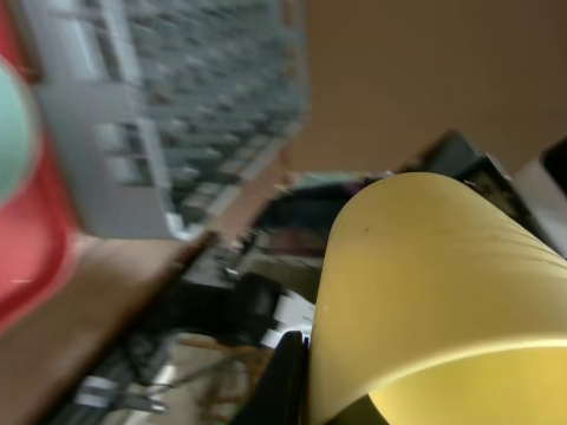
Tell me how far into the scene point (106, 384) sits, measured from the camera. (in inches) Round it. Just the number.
16
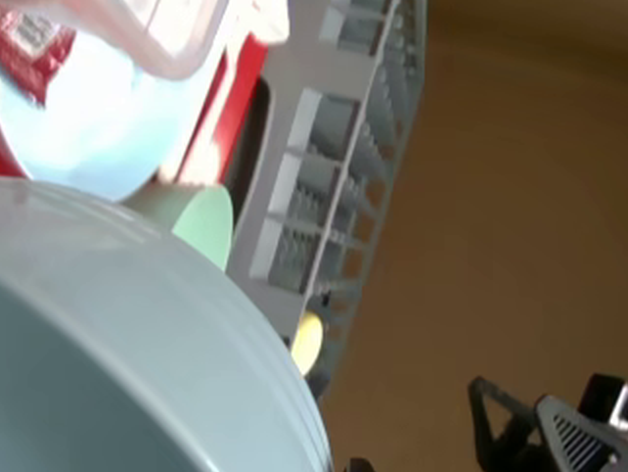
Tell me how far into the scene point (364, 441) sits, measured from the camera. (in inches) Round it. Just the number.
42
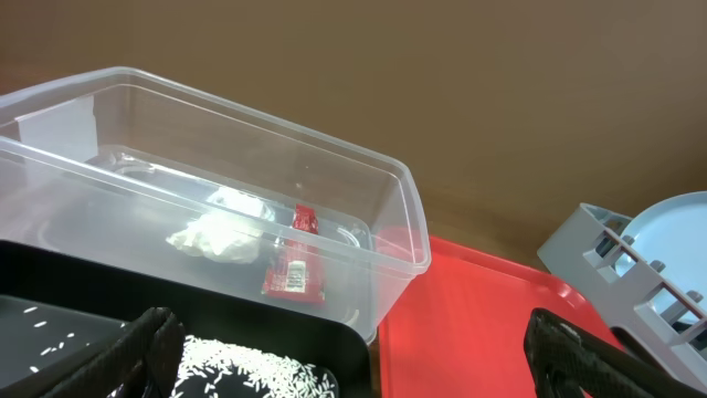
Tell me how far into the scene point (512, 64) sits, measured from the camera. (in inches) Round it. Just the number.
22
